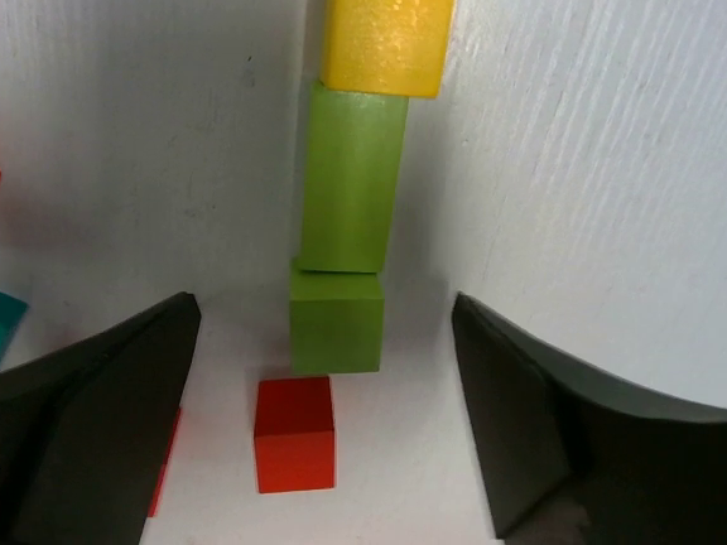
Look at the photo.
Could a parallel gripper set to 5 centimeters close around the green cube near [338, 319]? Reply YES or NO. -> YES
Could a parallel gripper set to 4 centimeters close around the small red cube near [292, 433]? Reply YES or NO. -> YES
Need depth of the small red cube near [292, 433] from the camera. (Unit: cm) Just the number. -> 14.7
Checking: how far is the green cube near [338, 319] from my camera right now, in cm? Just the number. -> 13.1
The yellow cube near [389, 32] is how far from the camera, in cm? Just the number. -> 10.3
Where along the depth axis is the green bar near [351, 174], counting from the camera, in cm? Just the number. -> 12.6
